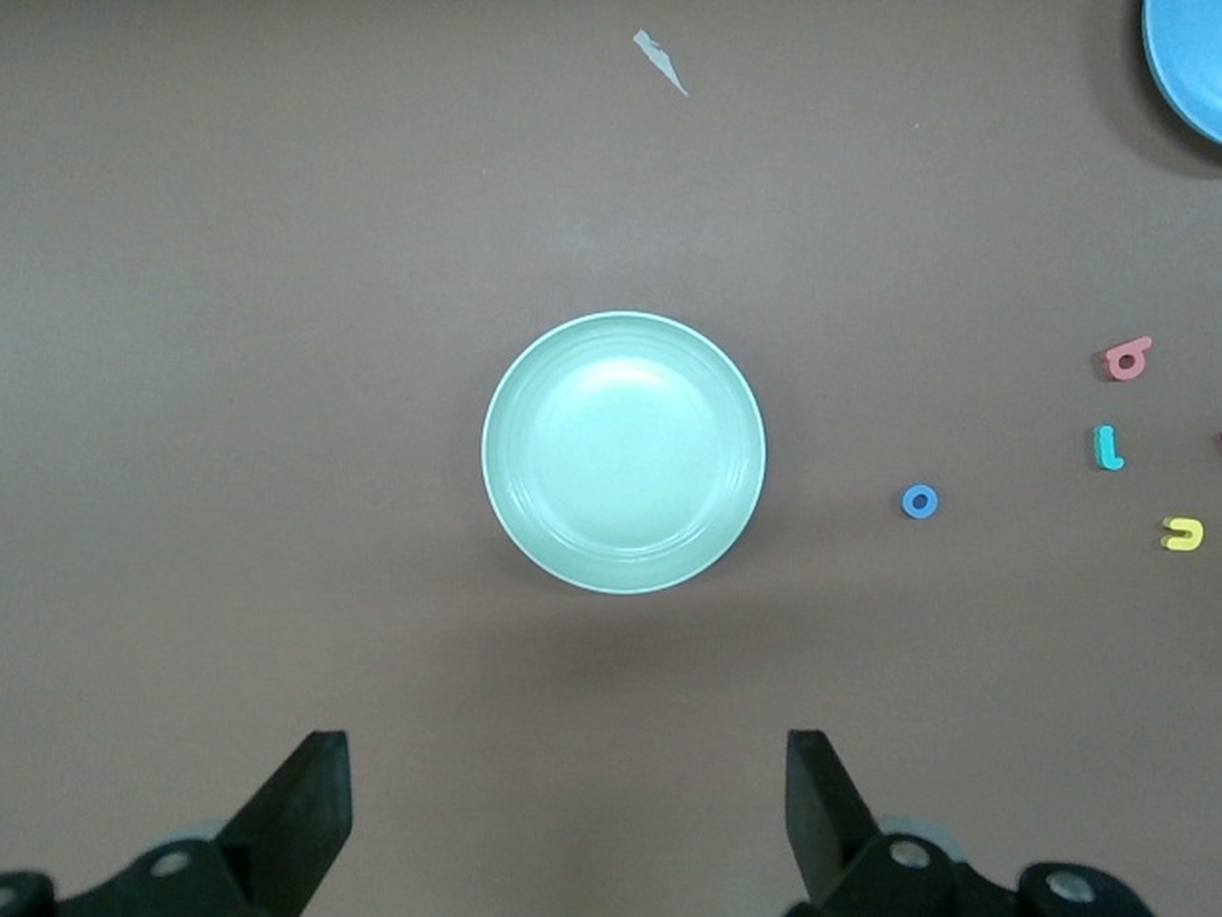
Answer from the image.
Could a parallel gripper set to 30 cm close around the green plate near (625, 453)?
Answer:
yep
How far is the green plate near (625, 453) from me, looking through this camera? (in centimeters)
Answer:
53.5
